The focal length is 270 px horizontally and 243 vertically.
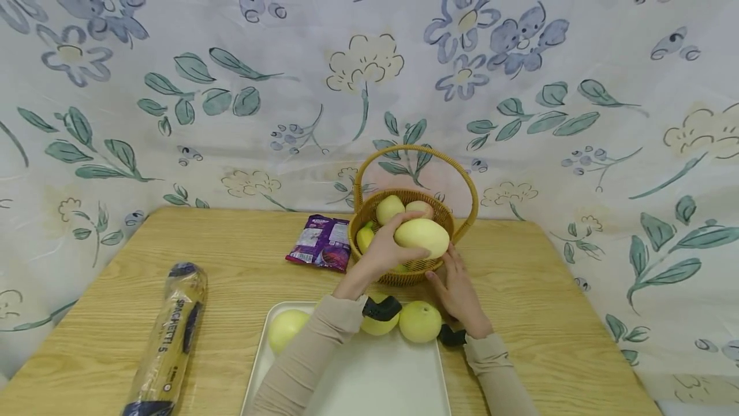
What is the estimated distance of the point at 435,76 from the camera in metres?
0.47

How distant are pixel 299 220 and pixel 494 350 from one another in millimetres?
502

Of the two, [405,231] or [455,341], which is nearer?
[405,231]

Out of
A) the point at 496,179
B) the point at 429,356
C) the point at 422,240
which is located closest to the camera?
the point at 422,240

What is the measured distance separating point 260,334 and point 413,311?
0.874 feet

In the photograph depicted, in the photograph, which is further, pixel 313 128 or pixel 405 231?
pixel 313 128

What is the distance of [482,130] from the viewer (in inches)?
21.79

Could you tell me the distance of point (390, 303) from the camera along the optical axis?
385 mm

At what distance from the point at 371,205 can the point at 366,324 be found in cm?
29.7

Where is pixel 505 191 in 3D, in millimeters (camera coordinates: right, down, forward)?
(317, -46, 676)

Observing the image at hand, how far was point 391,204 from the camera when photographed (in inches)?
25.96

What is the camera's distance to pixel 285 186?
645 millimetres

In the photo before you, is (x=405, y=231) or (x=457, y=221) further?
(x=457, y=221)

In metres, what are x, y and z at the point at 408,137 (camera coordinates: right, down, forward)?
(0.064, -0.163, 0.566)

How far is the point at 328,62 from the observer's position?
44.4 centimetres

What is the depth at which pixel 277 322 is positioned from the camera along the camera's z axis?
1.444ft

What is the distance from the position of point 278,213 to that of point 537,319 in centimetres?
62.7

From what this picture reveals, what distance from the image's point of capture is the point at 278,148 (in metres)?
0.56

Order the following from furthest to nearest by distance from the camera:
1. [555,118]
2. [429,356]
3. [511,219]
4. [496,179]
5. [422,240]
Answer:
[511,219]
[496,179]
[555,118]
[429,356]
[422,240]

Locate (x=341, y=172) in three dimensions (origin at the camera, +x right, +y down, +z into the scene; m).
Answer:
(-0.083, -0.092, 0.632)

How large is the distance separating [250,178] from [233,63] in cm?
26.4

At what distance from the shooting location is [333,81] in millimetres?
472

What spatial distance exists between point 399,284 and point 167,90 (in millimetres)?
575
